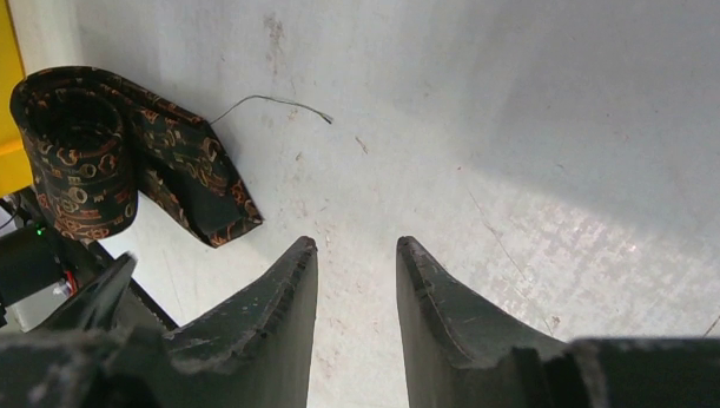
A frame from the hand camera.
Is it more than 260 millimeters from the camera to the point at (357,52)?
no
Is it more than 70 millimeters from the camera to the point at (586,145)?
yes
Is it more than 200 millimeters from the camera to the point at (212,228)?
yes
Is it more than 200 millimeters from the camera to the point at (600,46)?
no
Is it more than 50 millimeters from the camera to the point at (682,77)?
yes
